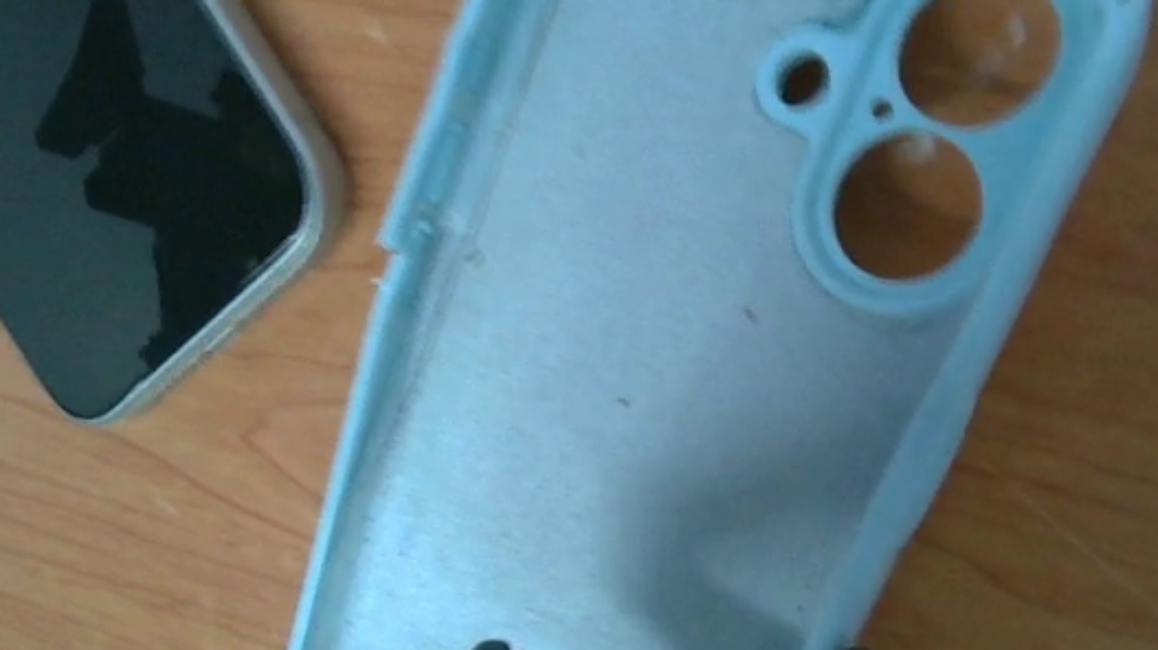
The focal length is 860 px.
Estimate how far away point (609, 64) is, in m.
0.11
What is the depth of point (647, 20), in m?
0.11
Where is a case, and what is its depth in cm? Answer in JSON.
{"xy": [625, 348], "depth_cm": 11.4}
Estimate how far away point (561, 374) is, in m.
0.12
